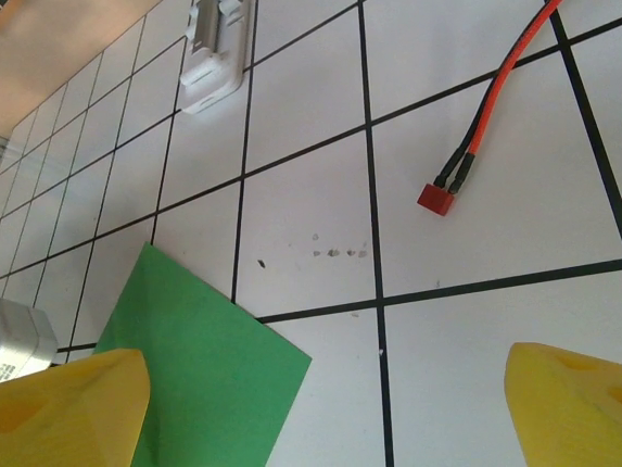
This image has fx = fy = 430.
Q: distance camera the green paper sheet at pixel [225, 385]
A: 0.241 m
